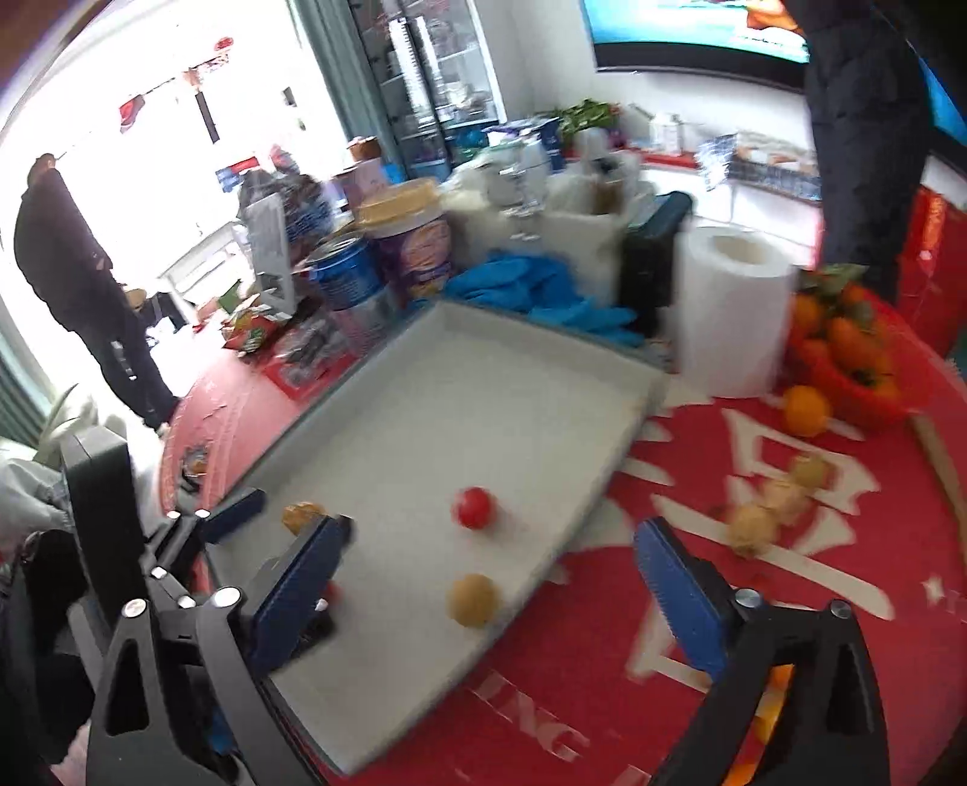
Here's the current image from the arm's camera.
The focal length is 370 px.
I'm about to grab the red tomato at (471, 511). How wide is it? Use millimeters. Looks like 23 mm.
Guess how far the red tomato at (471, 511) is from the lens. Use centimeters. Approximately 19.5 cm.
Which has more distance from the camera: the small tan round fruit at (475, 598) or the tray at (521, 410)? Probably the tray.
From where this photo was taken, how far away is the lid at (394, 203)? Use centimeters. Depth: 26.6 cm.
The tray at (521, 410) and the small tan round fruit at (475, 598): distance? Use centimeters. Close to 13.6 cm.
